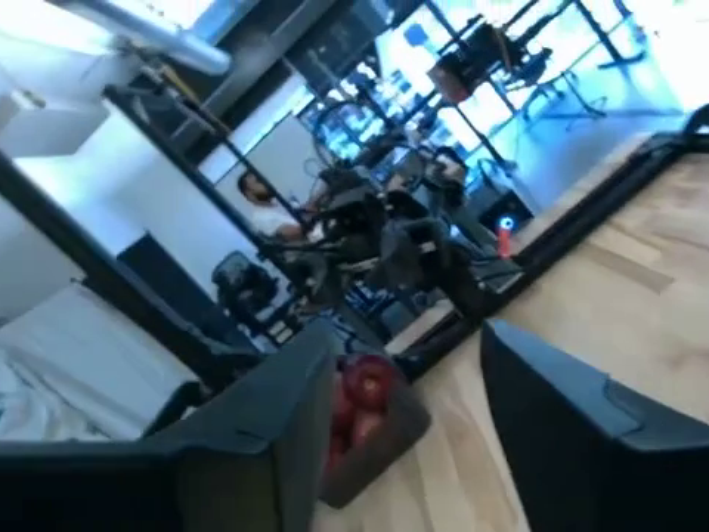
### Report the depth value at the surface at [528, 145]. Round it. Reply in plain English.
About 399 centimeters from the camera.

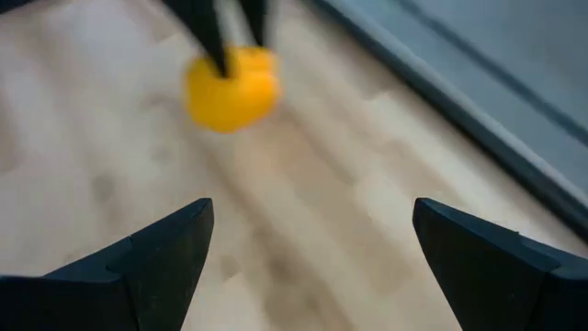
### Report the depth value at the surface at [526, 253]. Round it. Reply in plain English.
About 6 centimeters from the camera.

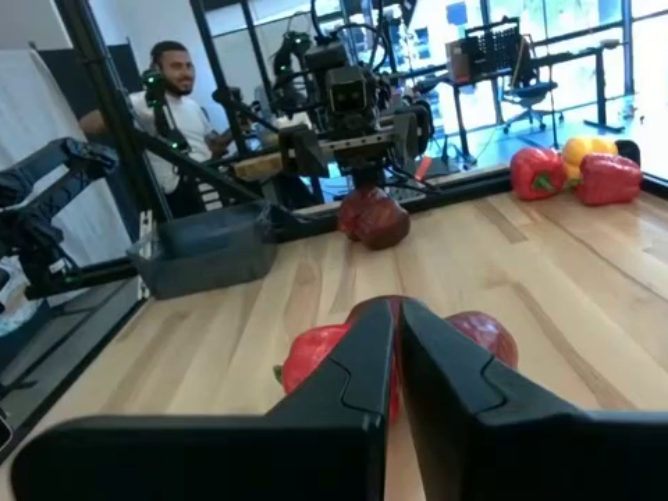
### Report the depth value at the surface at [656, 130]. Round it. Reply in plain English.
About 389 centimeters from the camera.

